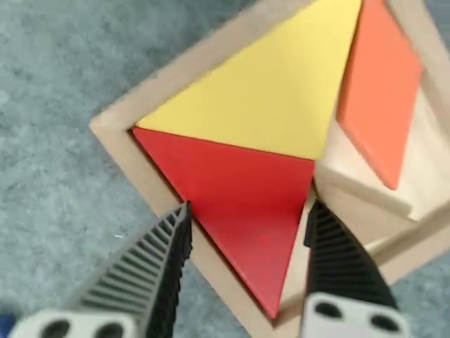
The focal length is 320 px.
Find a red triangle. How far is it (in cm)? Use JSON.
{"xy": [239, 191], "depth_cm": 12.1}
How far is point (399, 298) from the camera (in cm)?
14.5
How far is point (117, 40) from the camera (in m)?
0.116
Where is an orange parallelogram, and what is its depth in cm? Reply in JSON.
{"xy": [380, 92], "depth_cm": 11.5}
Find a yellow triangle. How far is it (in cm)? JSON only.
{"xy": [267, 105], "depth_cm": 11.4}
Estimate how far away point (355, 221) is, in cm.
13.0
